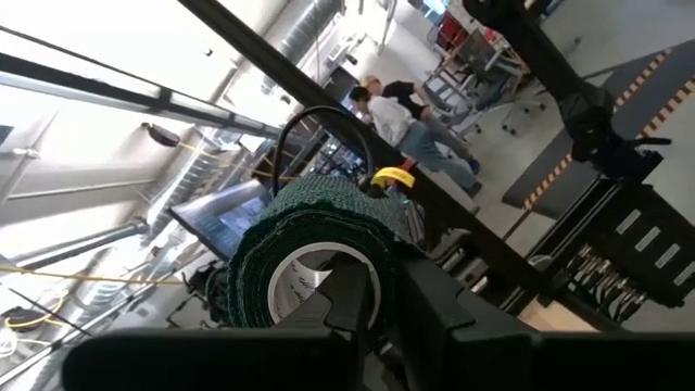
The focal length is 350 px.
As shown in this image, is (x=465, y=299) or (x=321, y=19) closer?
(x=465, y=299)

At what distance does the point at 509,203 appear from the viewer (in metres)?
2.952

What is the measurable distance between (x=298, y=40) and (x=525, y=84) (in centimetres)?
294.6

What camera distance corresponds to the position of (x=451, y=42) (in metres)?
4.681

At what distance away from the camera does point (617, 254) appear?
57.2 cm

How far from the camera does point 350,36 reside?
5.067 m

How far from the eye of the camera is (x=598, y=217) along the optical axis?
0.573m

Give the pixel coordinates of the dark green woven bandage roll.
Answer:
(316, 255)

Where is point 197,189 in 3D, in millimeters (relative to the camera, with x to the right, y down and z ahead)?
(-2073, -127, 4741)

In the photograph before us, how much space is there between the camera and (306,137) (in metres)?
5.166

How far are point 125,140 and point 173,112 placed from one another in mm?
1632

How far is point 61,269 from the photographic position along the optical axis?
3545mm

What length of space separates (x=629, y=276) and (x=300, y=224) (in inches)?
27.29

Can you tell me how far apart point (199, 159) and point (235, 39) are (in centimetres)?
422.3

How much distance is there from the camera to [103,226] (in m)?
4.006

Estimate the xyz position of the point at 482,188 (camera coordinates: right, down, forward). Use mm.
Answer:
(1381, -109, 3665)

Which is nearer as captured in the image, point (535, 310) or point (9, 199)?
point (535, 310)

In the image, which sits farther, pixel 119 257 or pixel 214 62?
pixel 119 257
